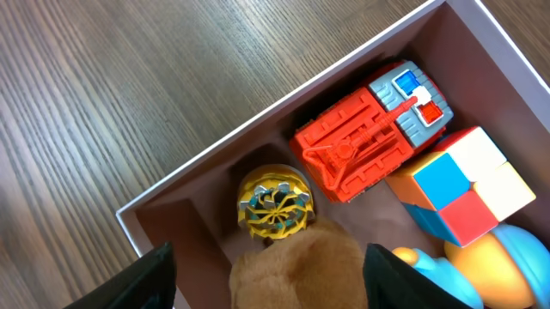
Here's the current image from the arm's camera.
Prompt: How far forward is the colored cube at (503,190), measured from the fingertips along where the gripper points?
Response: 61 millimeters or so.

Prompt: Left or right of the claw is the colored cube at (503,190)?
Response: It's right for the colored cube at (503,190).

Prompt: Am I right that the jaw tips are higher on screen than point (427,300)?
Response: Yes.

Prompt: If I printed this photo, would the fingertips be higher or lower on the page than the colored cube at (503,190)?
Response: In the photo, the fingertips appear lower than the colored cube at (503,190).

